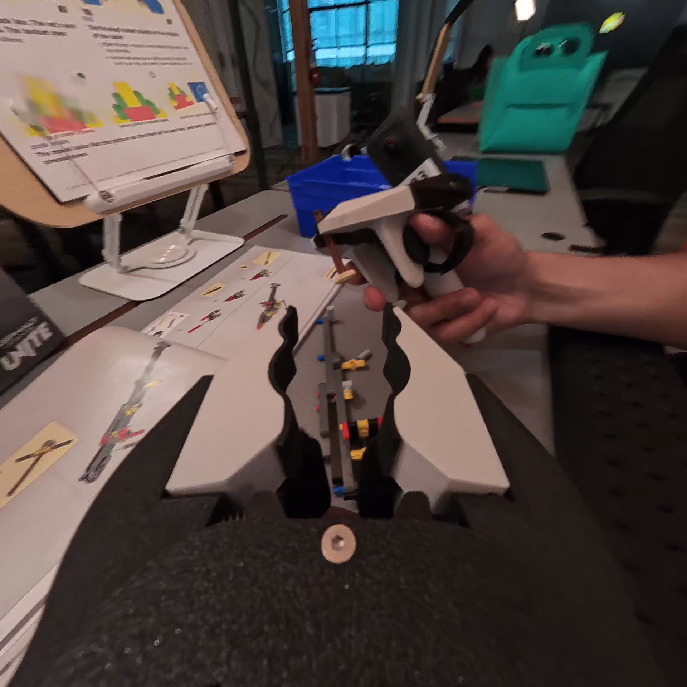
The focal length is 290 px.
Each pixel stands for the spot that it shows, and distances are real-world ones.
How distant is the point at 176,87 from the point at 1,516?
19.79 inches

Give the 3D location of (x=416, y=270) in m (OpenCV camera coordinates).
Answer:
(0.047, -0.047, 0.183)

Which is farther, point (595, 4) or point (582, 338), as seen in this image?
point (595, 4)

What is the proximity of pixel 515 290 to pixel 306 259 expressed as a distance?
1.069ft

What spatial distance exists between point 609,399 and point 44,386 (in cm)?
49.8

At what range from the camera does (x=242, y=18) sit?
4.02 meters

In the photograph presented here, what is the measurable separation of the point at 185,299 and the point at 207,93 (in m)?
0.30

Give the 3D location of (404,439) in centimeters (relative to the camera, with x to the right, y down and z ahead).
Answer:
(1.5, 2.4, 7.2)

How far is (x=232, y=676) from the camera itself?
3.7cm

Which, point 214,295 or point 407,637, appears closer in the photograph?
point 407,637

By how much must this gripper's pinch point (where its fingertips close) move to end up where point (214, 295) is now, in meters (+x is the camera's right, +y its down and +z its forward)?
(-0.181, -0.053, 0.250)

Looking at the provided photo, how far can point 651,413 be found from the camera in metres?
0.23

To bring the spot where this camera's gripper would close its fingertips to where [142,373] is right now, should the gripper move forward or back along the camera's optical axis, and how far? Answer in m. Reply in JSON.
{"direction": "forward", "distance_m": 0.125}

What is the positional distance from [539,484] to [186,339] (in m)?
0.35

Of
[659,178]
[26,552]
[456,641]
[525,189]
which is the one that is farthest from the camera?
[659,178]

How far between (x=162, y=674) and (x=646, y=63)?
6.68m

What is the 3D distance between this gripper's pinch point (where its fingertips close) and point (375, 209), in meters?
0.06

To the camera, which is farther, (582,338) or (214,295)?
(214,295)

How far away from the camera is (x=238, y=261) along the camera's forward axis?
0.48 metres

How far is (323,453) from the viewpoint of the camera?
0.23 metres

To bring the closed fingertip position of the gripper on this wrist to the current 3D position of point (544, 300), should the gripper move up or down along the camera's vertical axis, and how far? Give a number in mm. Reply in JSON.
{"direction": "up", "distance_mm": 23}

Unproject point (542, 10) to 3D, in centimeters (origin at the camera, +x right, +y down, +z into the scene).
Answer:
(297.0, -496.6, 429.9)

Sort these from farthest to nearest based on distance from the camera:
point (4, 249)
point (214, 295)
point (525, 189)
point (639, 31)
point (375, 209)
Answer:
point (639, 31), point (4, 249), point (525, 189), point (214, 295), point (375, 209)

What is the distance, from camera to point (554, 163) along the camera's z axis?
95.0 centimetres

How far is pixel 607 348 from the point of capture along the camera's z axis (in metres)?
0.28

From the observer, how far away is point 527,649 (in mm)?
39

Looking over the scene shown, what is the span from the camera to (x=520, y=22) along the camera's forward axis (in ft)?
14.34
